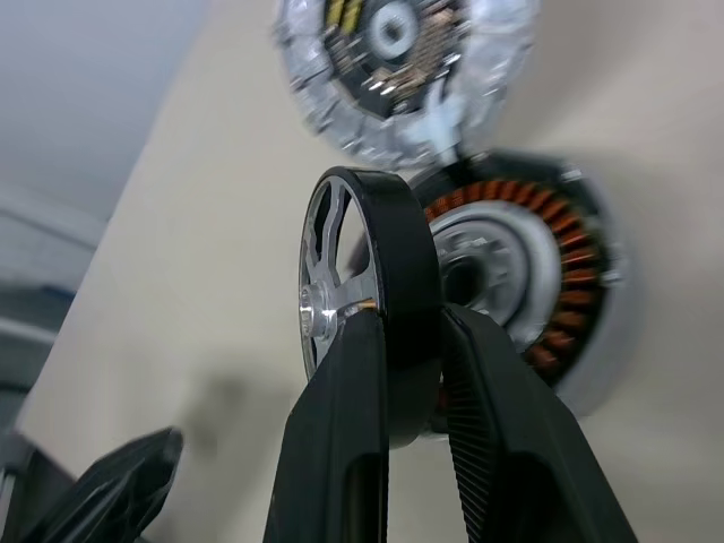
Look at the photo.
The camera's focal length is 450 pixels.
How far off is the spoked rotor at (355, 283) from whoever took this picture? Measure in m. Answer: 0.122
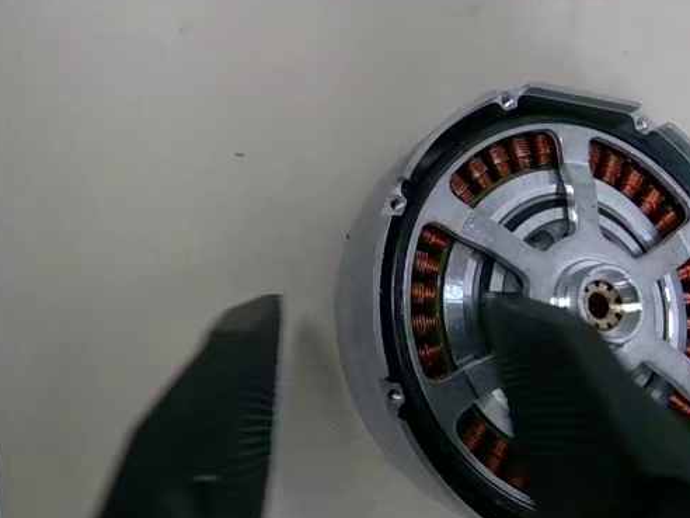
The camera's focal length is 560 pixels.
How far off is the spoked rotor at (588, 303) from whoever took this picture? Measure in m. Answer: 0.107
